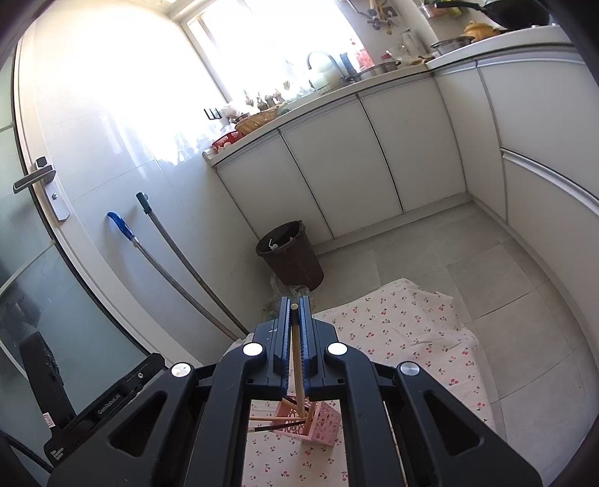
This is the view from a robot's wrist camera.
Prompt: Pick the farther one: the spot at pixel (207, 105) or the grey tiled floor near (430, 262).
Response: The spot at pixel (207, 105) sits farther back.

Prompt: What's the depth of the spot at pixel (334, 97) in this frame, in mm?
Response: Maybe 849 millimeters.

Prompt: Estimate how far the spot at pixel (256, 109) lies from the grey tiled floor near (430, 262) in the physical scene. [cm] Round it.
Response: The distance is about 146 centimeters.

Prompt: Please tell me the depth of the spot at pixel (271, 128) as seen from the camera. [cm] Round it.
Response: Roughly 96 centimeters.

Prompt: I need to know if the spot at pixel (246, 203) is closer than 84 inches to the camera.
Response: Yep

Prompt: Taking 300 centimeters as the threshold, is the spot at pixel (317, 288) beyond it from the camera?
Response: Nope

